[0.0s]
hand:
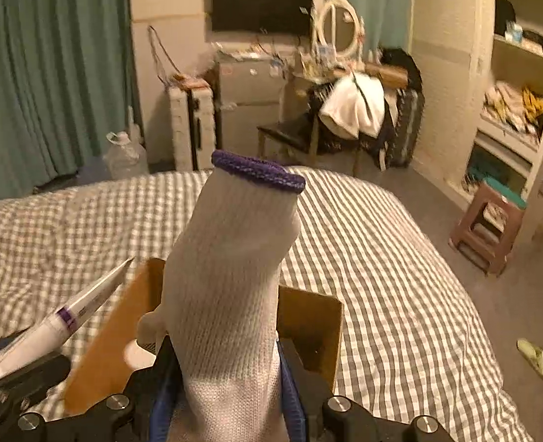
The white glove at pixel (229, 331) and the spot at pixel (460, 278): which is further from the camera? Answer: The spot at pixel (460, 278)
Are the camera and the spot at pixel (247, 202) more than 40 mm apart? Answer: Yes
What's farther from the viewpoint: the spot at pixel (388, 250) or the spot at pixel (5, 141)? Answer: The spot at pixel (5, 141)
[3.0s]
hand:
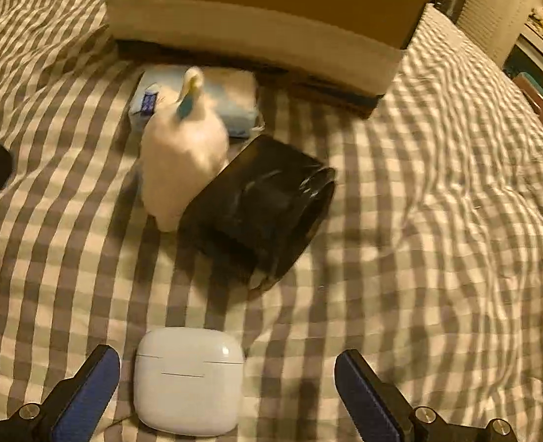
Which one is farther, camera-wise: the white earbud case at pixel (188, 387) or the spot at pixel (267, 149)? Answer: The spot at pixel (267, 149)
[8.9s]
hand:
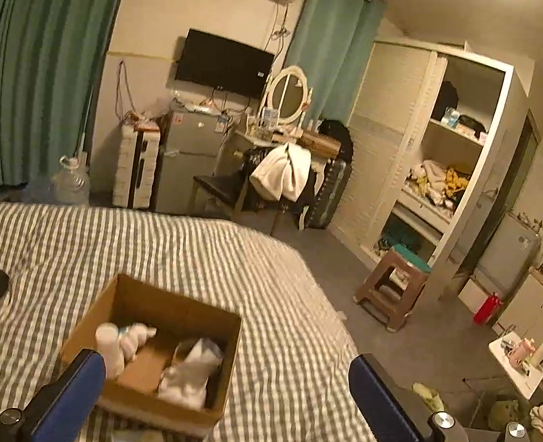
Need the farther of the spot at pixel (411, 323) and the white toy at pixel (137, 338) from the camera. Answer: The spot at pixel (411, 323)
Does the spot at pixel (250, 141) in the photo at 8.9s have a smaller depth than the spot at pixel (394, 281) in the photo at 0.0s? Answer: No
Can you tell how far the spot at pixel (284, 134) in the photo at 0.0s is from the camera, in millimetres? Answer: 1619 mm
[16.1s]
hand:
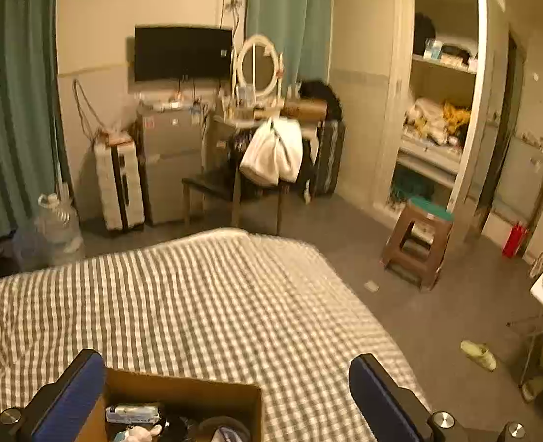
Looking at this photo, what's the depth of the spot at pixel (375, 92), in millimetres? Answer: 2280 mm
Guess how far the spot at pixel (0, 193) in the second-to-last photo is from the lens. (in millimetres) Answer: 1638 mm
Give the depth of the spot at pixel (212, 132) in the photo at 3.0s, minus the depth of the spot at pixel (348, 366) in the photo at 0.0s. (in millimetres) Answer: -223 mm
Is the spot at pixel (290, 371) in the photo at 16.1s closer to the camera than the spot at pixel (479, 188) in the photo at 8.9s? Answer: Yes
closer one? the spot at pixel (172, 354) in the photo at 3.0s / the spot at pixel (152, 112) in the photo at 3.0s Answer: The spot at pixel (172, 354) in the photo at 3.0s
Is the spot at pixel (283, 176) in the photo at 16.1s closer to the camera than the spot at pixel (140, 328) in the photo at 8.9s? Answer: No
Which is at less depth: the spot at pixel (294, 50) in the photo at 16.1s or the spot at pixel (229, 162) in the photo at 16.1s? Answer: The spot at pixel (229, 162) in the photo at 16.1s
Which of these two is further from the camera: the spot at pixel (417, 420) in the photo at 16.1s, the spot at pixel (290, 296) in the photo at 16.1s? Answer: The spot at pixel (290, 296) in the photo at 16.1s
